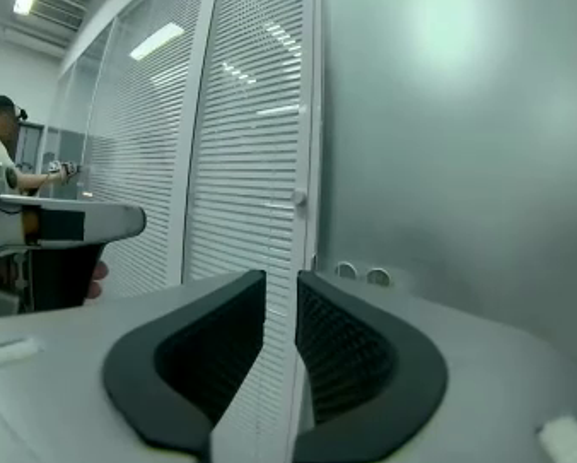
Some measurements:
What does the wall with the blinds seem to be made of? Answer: Glass panels in light-coloured frames
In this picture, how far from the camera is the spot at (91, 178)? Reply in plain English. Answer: The distance from the camera to the spot at (91, 178) is 121.0 cm.
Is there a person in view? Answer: Yes, someone is partly visible at the left edge.
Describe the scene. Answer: Two black gripper fingers reach over a pale surface in a brightly lit indoor space. Behind them are tall framed panels with horizontal blinds, next to a smooth grey surface on the right. On the left, part of a person in a dark cap is visible, along with a hand near a grey and black device.
